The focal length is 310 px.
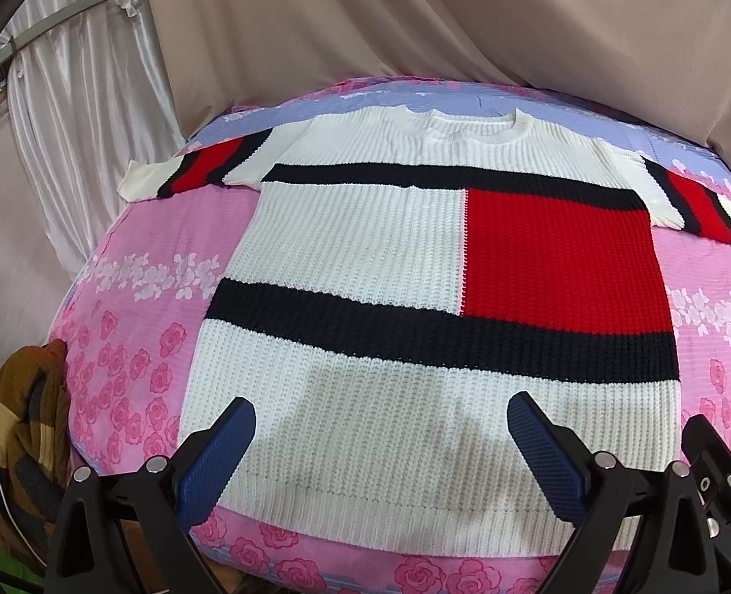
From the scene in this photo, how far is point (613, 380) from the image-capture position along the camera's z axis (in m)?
0.165

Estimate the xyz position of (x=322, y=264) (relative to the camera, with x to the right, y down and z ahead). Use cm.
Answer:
(-3.6, -2.7, 26.1)

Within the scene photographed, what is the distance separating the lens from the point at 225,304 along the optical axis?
257mm

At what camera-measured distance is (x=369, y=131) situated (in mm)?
383

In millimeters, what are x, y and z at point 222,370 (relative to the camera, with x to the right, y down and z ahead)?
(-113, 57, 223)

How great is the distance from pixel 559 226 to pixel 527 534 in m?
0.255

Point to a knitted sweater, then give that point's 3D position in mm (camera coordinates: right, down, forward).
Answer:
(360,240), at (-5, -49, 270)

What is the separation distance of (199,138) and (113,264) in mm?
403

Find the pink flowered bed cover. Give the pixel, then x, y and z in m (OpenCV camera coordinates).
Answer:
[126,291], at (-0.312, -0.011, 0.321)

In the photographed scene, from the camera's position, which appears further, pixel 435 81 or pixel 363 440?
pixel 435 81

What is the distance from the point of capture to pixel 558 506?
64 millimetres

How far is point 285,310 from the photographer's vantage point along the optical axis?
242 millimetres

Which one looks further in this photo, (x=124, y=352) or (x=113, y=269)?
(x=113, y=269)

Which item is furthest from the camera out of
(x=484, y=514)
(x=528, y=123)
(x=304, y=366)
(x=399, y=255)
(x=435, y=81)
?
(x=435, y=81)

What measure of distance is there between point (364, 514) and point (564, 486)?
0.133 meters

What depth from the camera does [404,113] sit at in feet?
1.329

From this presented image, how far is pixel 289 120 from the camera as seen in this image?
55.4cm

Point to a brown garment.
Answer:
[20, 407]

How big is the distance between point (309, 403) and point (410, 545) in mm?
115

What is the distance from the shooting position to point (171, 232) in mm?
364
